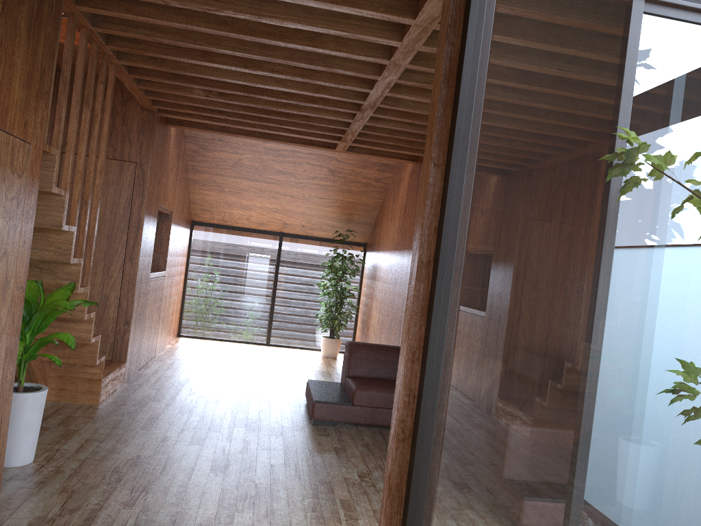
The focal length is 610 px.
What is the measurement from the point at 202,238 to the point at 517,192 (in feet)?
23.3

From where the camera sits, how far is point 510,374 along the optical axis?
1.40 metres

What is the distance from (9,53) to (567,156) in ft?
7.04

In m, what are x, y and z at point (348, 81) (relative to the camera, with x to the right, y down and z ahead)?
(-0.08, -1.13, 3.70)

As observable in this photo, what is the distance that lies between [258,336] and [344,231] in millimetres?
1851

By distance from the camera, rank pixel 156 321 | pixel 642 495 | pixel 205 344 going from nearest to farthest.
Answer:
pixel 642 495, pixel 156 321, pixel 205 344

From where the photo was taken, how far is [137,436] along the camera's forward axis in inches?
148

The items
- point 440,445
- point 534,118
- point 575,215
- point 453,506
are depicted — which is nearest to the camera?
point 575,215

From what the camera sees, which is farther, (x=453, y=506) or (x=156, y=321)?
(x=156, y=321)

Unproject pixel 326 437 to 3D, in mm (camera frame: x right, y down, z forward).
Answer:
(-234, 1194, 4226)

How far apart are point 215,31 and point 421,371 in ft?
6.74

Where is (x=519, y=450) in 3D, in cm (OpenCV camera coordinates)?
(34, 40, 131)

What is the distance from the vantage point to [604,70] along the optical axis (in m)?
1.15

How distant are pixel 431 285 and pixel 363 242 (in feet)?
20.9

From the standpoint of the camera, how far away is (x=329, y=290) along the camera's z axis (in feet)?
26.1

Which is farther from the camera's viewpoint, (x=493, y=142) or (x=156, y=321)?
(x=156, y=321)

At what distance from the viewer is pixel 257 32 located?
10.1 ft

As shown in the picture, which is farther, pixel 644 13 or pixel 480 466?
pixel 480 466

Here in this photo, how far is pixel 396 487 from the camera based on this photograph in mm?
2053

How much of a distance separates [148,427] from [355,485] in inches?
58.5

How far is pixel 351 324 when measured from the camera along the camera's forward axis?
844 cm

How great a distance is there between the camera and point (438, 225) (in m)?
2.06

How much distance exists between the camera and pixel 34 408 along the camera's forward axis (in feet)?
10.1
